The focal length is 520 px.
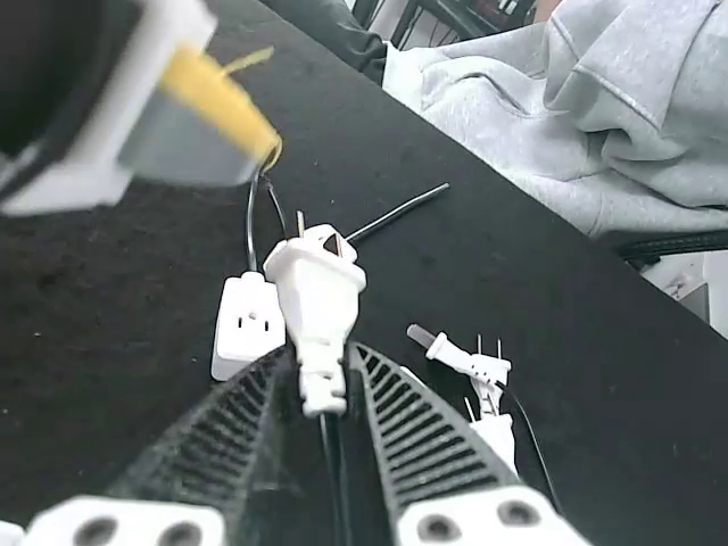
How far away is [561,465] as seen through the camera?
0.861 feet

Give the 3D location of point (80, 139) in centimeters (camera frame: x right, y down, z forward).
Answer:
(-4.6, -2.1, 8.5)

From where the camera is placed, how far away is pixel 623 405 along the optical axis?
0.308 meters

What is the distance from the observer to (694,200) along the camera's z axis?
20.44 inches

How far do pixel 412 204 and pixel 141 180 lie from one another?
16.4 cm

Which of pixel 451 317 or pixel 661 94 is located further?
pixel 661 94

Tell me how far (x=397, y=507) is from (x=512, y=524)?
17 mm

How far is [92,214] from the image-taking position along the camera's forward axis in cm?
24.2

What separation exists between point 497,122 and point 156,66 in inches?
20.88

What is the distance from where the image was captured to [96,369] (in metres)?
0.202

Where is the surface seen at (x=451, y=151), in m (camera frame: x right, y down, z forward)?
(0.072, -0.089, 0.400)

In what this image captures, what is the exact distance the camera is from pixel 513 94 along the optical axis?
585 millimetres

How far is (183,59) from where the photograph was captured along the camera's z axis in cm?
9.0

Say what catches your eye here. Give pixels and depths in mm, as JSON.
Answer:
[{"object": "glossy white two-prong plug", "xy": [315, 290], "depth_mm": 117}, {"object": "socket", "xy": [248, 328], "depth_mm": 217}]

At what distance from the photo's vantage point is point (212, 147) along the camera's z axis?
0.345 feet

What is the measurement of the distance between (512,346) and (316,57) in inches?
10.40

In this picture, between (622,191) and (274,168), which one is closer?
(274,168)

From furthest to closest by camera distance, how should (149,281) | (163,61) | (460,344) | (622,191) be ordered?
(622,191) > (460,344) > (149,281) > (163,61)
